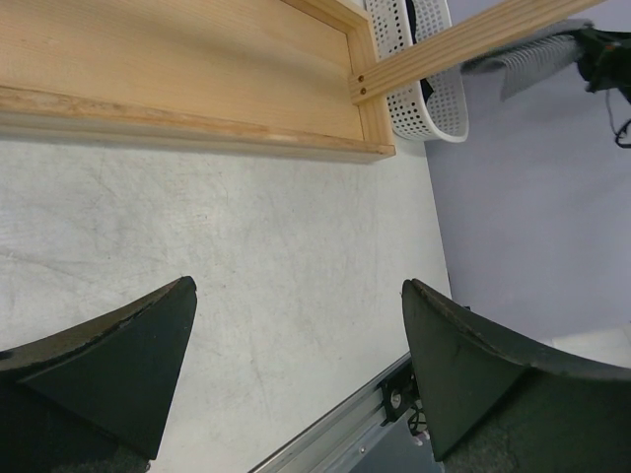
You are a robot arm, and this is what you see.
Which is at a greater distance from the camera, the basket at pixel column 445, row 102 or pixel column 113, row 128? -> The basket at pixel column 445, row 102.
Can you see whether pixel column 97, row 165 or pixel column 455, row 242 is farther from the camera? -> Pixel column 455, row 242.
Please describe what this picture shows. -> Two dark gripper fingers are held above a pale, scuffed work surface, with a light wooden tray-like frame at the upper left and a white perforated basket near the top.
Report the depth value at pixel column 303, row 206. Give it in centimeters. -> 52 cm.
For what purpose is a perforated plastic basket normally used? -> Holding or storing items
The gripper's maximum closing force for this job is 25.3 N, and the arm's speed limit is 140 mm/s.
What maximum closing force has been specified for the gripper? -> The specified maximum closing force is 25.3 N.
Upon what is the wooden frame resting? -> The pale, scuffed surface
